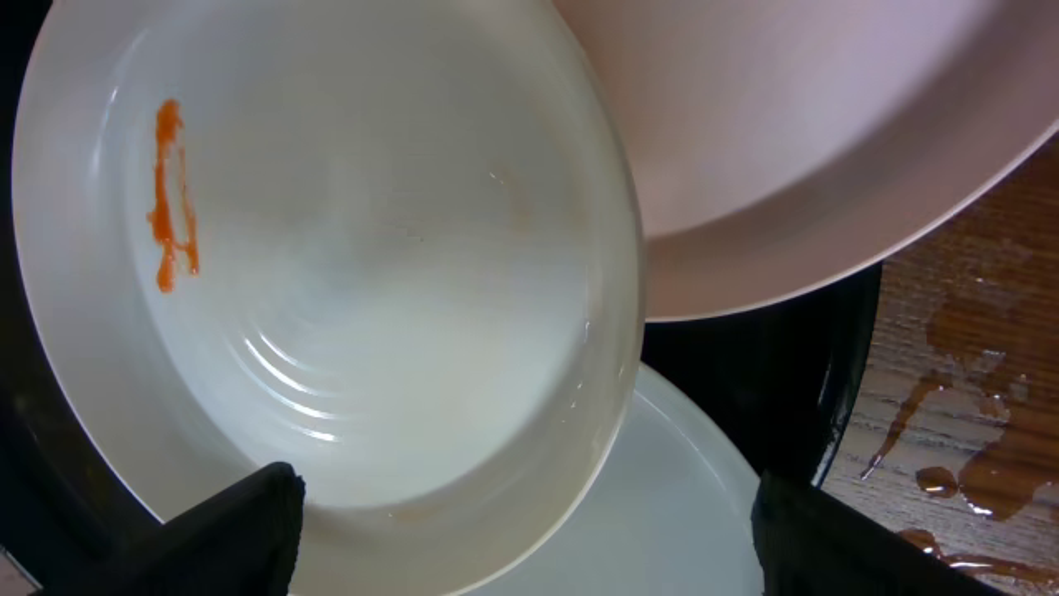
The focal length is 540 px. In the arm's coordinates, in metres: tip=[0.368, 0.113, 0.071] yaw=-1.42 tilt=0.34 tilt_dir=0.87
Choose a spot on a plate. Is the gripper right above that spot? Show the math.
Plate: pixel (824, 118)
Going straight down, the gripper lands at: (561, 410)
Error right in the picture ≈ 0.058 m
Error up in the picture ≈ 0.069 m
Picture right, in the arm's axes = (cos(yaw), sin(yaw)) = (cos(-1.42), sin(-1.42)) = (0.150, -0.989)
Picture up, in the arm's axes = (-sin(yaw), cos(yaw)) = (0.989, 0.150)
Move = error right * picture right + error up * picture up = 0.058 * (0.150, -0.989) + 0.069 * (0.989, 0.150) = (0.077, -0.047) m
Target = tip + move = (0.368, 0.113) + (0.077, -0.047) = (0.445, 0.066) m
Distance to move = sqrt(0.077^2 + (-0.047)^2) = 0.090 m
Lined up (within 0.02 m)? 0.090 >= 0.02, so no
